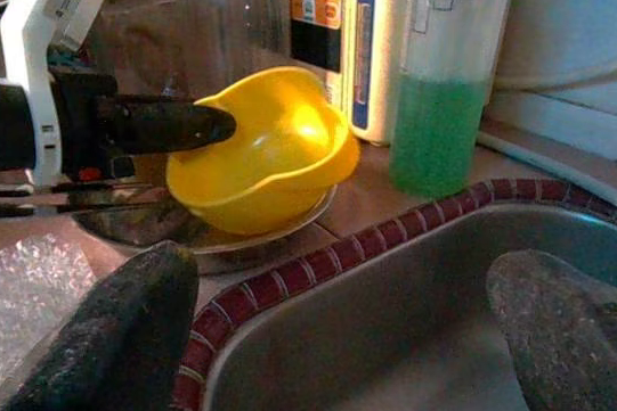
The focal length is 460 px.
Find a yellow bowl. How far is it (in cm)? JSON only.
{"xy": [291, 148], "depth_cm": 30.0}
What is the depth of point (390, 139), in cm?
35.9
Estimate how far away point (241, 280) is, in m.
0.256
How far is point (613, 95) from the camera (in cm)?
37.7
